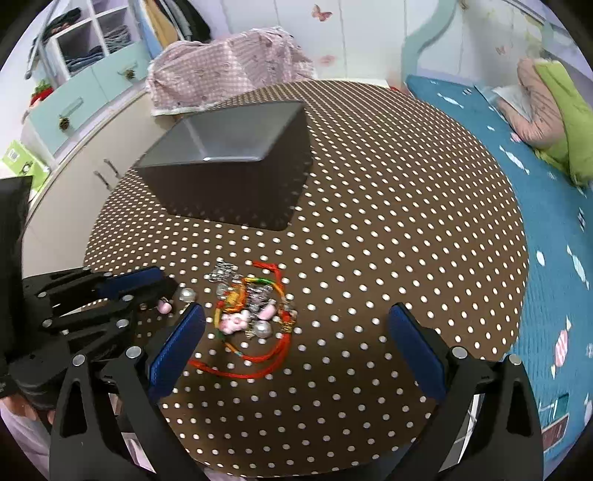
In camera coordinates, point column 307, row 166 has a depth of 200 mm.
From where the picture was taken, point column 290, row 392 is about 113 mm away.
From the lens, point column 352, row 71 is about 1173 mm away.
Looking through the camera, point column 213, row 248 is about 182 mm away.
